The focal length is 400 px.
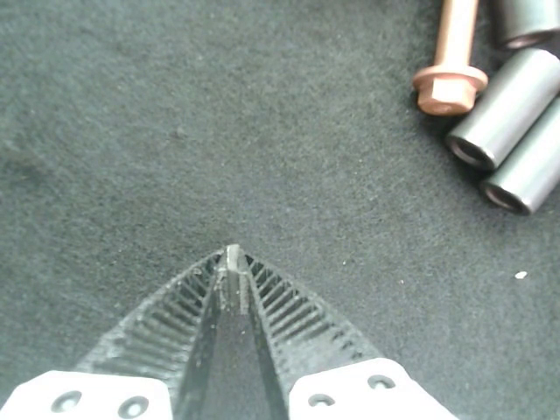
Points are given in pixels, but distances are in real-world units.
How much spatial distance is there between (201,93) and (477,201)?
0.12 m

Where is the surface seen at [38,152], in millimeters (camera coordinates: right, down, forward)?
(-91, -19, 155)

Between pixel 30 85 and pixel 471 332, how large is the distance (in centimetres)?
19.9

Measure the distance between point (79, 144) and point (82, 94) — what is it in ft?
0.06

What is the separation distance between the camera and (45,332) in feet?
0.51

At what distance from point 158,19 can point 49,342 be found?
0.13 meters

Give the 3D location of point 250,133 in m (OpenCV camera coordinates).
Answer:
(-0.008, -0.027, 0.157)

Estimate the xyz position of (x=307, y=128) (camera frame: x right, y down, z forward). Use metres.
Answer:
(0.014, -0.030, 0.158)

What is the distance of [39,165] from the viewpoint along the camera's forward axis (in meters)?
0.15

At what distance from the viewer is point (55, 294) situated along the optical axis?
156 millimetres

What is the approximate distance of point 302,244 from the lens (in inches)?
6.22

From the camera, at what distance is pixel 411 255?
0.16 meters

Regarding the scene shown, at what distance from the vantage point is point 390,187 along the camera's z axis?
159 mm

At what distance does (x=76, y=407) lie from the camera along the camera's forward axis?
0.231ft

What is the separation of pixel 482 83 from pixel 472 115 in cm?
1.2

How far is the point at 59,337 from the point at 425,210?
152 millimetres

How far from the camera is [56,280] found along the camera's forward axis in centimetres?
15.6

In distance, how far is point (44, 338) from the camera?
15.6 centimetres
